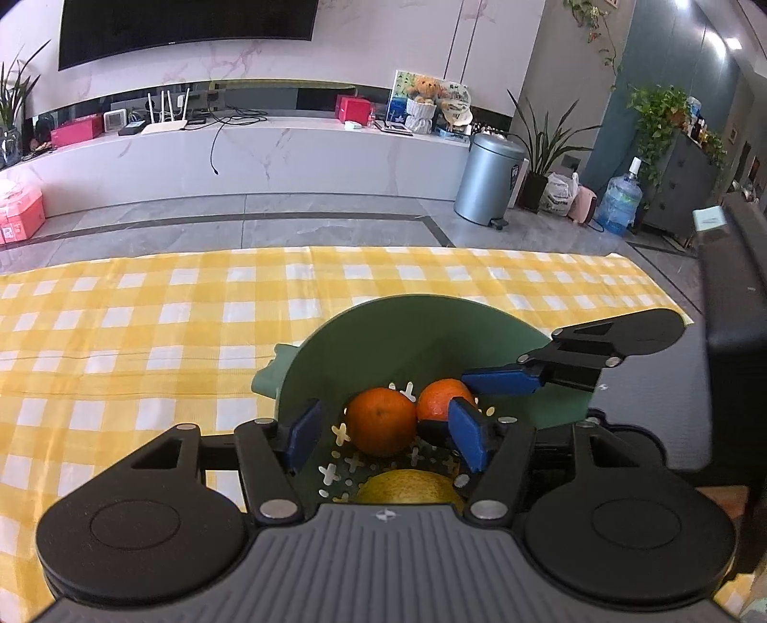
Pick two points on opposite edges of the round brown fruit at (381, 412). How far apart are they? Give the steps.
True span: about 4.3 cm
Edges: (381, 387), (381, 456)
Span in the image = 456 - 387 = 69 px
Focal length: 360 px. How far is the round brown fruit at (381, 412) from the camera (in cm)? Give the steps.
Depth = focal length * true span / span in the image = 360 * 4.3 / 69 = 22.4 cm
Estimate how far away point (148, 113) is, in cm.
113.4
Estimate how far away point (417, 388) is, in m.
0.267
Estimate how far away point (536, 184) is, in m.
1.763
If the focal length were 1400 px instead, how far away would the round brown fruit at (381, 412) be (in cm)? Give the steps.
Depth = focal length * true span / span in the image = 1400 * 4.3 / 69 = 87.2 cm
